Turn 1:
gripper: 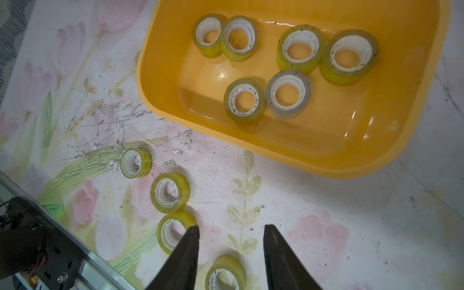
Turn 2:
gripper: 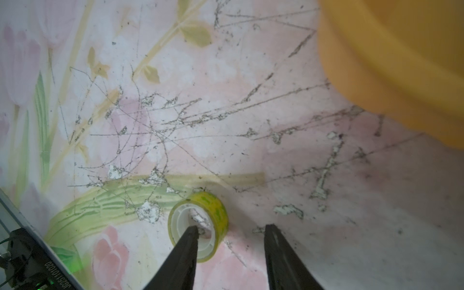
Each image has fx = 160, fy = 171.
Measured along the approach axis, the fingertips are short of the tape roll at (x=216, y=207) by 2.0 cm.
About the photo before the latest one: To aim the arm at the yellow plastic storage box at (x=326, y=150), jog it 10.5 cm right and 0.1 cm up.
